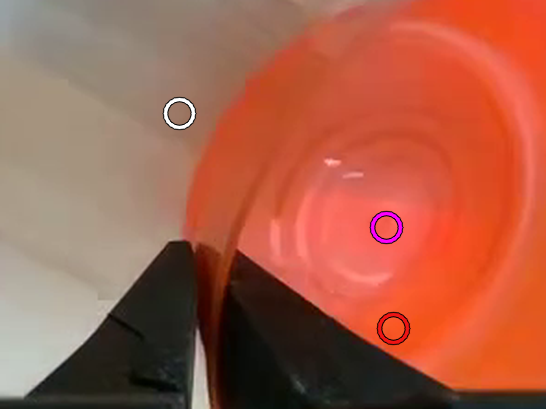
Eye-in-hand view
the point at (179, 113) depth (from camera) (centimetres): 15.8
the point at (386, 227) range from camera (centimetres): 16.1
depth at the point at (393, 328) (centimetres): 16.4
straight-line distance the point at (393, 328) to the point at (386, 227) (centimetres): 2.6
